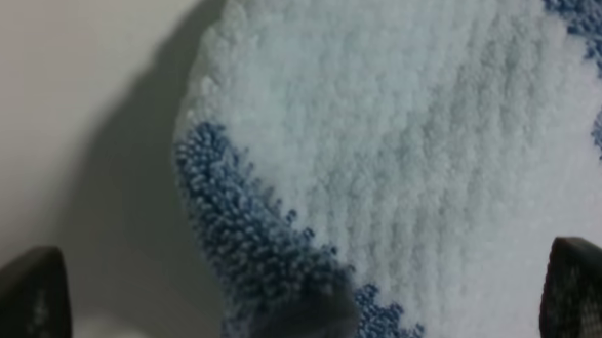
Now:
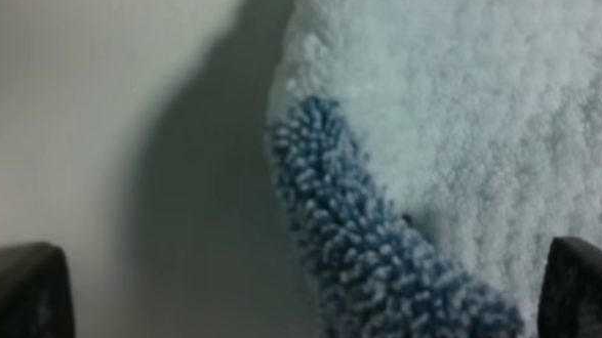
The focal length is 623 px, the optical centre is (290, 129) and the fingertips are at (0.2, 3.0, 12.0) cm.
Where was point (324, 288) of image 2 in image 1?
[209, 258]
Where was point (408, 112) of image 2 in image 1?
[289, 131]
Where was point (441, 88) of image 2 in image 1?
[313, 114]
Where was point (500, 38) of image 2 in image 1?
[356, 77]
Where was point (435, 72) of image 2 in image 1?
[307, 102]
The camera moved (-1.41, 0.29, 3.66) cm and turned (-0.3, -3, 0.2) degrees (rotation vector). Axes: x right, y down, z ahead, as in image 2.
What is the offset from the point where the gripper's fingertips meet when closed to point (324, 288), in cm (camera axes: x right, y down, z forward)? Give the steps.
In image 1: (209, 258)
Lens distortion: small
Without the rotation = (209, 258) rotated by (0.3, 3, -0.2) degrees = (242, 254)
Disparity in x = 242 - 324 = -82 px
Pixels from centre = 242 - 290 = -48 px
Depth = (focal length × move right - pixels from centre × move ahead) / disparity = (623 × (-1.41) - (-48) × 3.66) / (-82) = (-878.43 - (-175.68)) / (-82) = -702.75 / (-82) = 8.6 cm
Right of the camera = (x - centre x) × depth / focal length = (324 - 290) × 8.6 / 623 = 0.5 cm
Down from the camera = (y - centre y) × depth / focal length = (288 - 129) × 8.6 / 623 = 2.2 cm
Offset = (right, down, depth) - fingertips = (0.5, 2.2, 8.6) - (0.2, 3.0, 12.0) = (0.3, -0.8, -3.4) cm
Is that point where the fingertips would close? no
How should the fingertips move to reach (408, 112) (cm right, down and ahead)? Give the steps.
In image 1: (289, 131)
Lens distortion: small
Without the rotation = (289, 131) rotated by (0.3, 3, -0.2) degrees = (322, 128)
Disparity in x = 322 - 408 = -86 px
Pixels from centre = 322 - 290 = 32 px
Depth = (focal length × move right - pixels from centre × move ahead) / disparity = (623 × (-1.41) - 32 × 3.66) / (-86) = (-878.43 - 117.12) / (-86) = -995.55 / (-86) = 11.6 cm
Right of the camera = (x - centre x) × depth / focal length = (408 - 290) × 11.6 / 623 = 2.2 cm
Down from the camera = (y - centre y) × depth / focal length = (112 - 129) × 11.6 / 623 = -0.3 cm
Offset = (right, down, depth) - fingertips = (2.2, -0.3, 11.6) - (0.2, 3.0, 12.0) = (2.0, -3.3, -0.4) cm
Is that point where the fingertips would close? no
